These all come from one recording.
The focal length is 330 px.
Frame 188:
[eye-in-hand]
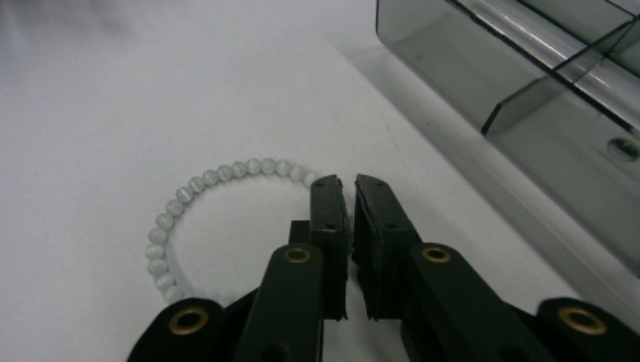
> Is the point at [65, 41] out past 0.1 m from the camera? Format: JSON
{"value": true}
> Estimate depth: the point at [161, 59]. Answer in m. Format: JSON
{"value_m": 0.160}
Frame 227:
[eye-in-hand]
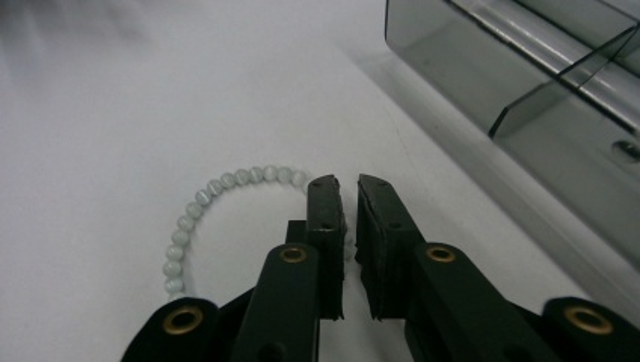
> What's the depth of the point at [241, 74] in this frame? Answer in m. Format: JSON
{"value_m": 0.158}
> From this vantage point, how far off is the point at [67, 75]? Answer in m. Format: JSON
{"value_m": 0.172}
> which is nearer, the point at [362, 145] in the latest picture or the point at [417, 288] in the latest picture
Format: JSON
{"value": "point at [417, 288] in the latest picture"}
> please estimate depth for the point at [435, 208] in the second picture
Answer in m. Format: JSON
{"value_m": 0.116}
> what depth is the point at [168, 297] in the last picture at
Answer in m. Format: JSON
{"value_m": 0.094}
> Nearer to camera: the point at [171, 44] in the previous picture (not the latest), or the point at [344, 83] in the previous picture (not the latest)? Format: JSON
{"value": "point at [344, 83] in the previous picture (not the latest)"}
